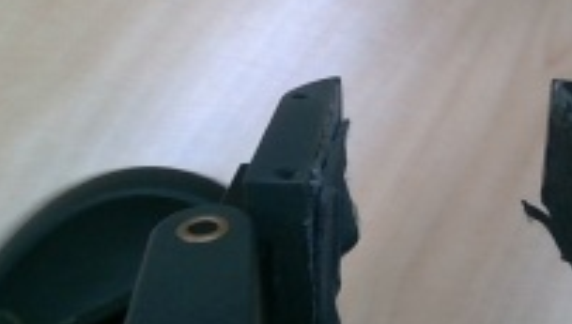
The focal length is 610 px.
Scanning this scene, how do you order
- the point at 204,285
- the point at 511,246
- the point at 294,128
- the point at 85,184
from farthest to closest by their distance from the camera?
the point at 511,246 → the point at 85,184 → the point at 294,128 → the point at 204,285

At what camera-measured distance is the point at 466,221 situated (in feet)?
0.655

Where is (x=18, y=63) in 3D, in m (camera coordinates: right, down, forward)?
(-0.084, -0.032, 0.208)

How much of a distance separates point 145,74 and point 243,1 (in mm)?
44

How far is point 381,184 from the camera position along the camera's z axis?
0.663ft

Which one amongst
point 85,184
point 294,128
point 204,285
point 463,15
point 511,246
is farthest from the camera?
point 463,15

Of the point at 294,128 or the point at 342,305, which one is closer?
the point at 294,128

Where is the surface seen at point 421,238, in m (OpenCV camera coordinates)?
(0.044, 0.025, 0.197)

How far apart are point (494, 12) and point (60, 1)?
15.7cm

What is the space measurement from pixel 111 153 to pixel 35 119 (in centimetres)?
2.5

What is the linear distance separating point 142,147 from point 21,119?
3.7 centimetres

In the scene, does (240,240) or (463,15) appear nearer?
(240,240)

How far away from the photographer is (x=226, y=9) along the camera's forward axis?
8.68 inches

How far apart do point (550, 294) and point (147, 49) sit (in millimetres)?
157

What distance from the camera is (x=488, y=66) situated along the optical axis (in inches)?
8.68

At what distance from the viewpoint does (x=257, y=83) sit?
0.211 meters

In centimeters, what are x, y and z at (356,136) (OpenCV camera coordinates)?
(2.4, -0.9, 20.7)

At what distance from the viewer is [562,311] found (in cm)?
19.2

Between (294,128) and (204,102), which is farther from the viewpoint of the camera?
(204,102)

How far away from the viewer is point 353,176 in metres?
0.202

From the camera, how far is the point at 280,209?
0.255ft

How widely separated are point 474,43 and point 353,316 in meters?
0.111

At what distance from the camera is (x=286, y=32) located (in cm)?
21.9
